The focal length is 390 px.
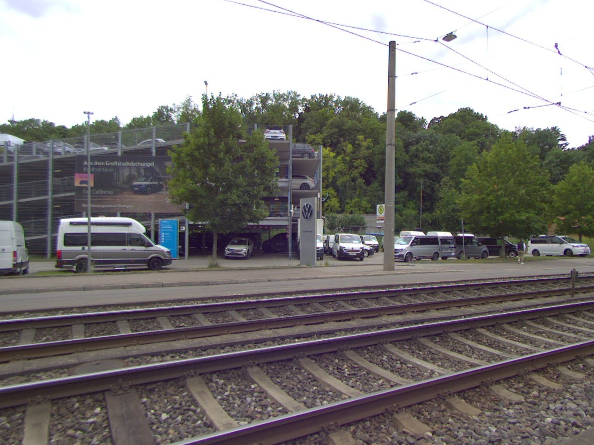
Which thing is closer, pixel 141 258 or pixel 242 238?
pixel 141 258

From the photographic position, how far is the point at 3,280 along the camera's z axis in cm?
1200

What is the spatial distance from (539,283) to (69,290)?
13.9 meters

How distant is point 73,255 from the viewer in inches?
787

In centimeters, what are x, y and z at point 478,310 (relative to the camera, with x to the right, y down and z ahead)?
(342, 160, 728)

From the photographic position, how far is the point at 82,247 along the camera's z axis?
2026cm

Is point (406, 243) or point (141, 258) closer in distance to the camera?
point (141, 258)

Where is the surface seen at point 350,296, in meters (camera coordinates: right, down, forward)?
(1.25, 1.65, 8.88)

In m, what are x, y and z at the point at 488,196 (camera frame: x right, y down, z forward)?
(14.19, -1.87, 28.74)

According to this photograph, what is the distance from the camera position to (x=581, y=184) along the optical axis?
35.4 m

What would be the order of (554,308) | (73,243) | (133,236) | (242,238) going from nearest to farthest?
(554,308)
(73,243)
(133,236)
(242,238)

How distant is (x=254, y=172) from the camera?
20325 mm

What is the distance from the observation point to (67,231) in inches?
785

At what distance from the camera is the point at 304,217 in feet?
70.2

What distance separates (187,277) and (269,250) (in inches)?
861

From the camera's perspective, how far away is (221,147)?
710 inches

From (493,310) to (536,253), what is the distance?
31276 millimetres

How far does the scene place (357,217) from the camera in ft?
204

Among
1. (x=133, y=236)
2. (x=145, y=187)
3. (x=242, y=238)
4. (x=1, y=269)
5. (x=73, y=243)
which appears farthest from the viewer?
(x=242, y=238)

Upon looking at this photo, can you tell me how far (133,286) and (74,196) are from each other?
809 inches

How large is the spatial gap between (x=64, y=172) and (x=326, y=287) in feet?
106

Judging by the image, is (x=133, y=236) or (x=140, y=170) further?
(x=140, y=170)

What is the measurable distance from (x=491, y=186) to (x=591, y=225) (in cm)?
1286
